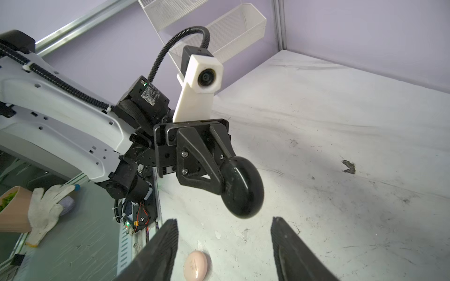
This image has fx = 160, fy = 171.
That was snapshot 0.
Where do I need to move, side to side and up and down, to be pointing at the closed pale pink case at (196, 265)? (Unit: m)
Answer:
Left: 0.049 metres, down: 0.260 metres.
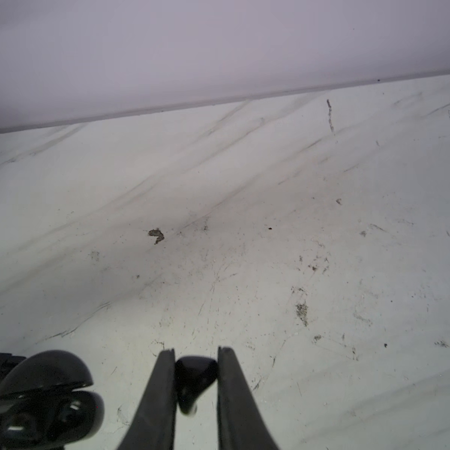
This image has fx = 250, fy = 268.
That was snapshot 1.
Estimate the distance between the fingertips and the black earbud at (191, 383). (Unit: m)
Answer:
0.009 metres.
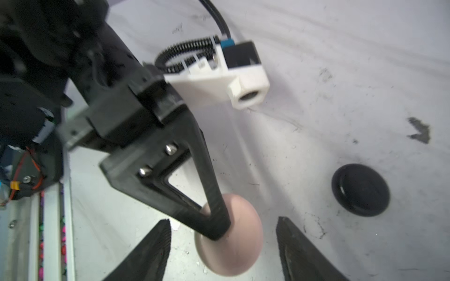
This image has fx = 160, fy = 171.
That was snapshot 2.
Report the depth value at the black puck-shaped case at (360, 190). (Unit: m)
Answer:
0.157 metres.
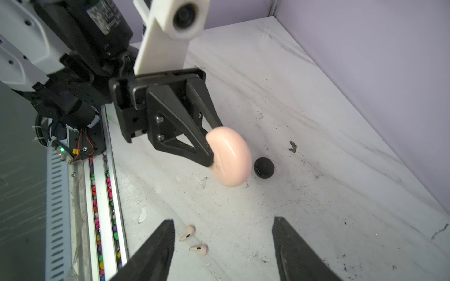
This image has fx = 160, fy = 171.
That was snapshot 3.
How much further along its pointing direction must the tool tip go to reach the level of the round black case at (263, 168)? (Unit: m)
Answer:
0.243 metres.
